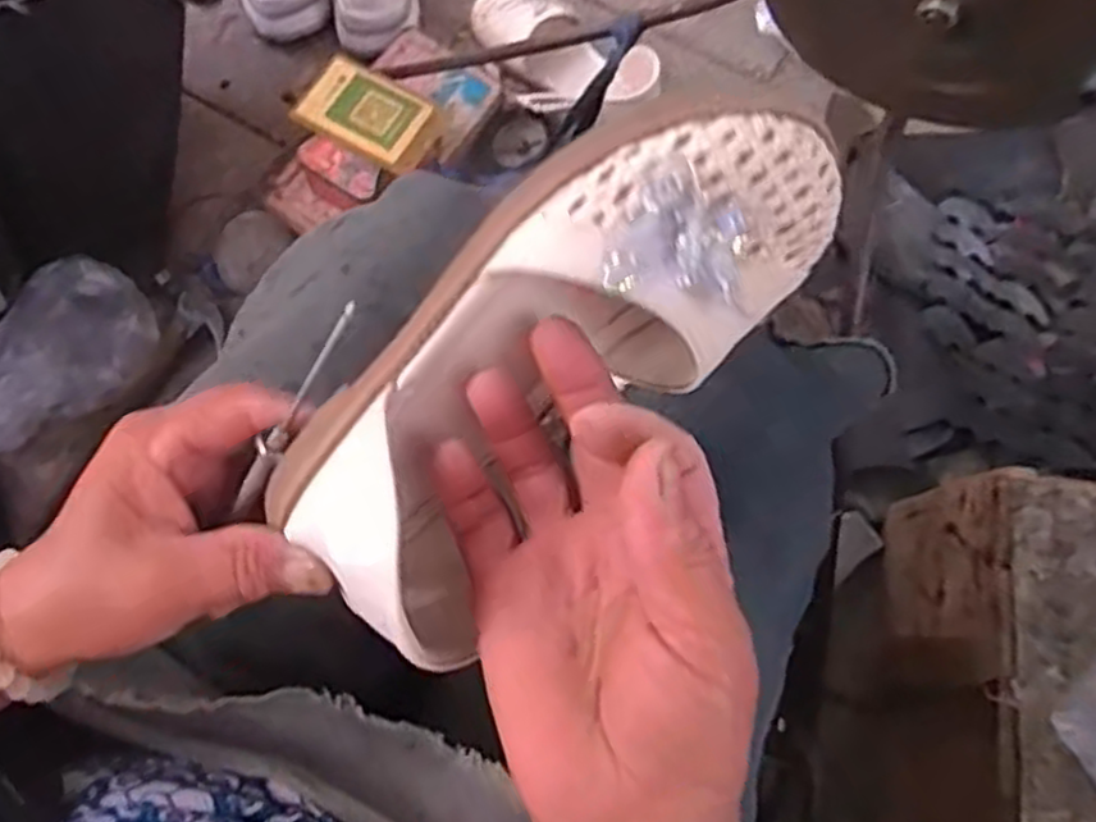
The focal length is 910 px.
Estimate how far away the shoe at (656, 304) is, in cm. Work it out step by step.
Edge pixels: (787, 110), (349, 610)
Physical span across the line of sight: about 20.6 cm
Span in pixels = sqrt((787 - 349)^2 + (610 - 110)^2) = 665 px
Distance from the camera = focal length * physical span / span in pixels = 910 * 20.6 / 665 = 28.2 cm
